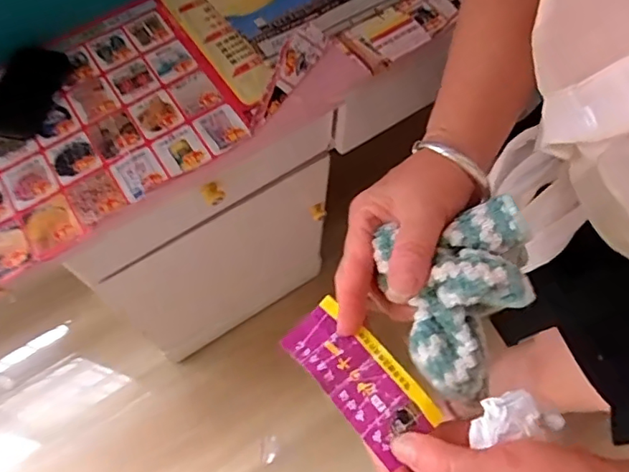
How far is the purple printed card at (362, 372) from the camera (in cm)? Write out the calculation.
Edge pixels: (320, 302), (431, 432)
Actual size ≈ 9.2 cm
Size in the image = √((431 − 320)² + (432 − 302)²) = 171 px
Focal length ≈ 520 px
Distance = focal length × actual size ÷ size in the image = 520 × 9.2 ÷ 171 = 28.0 cm
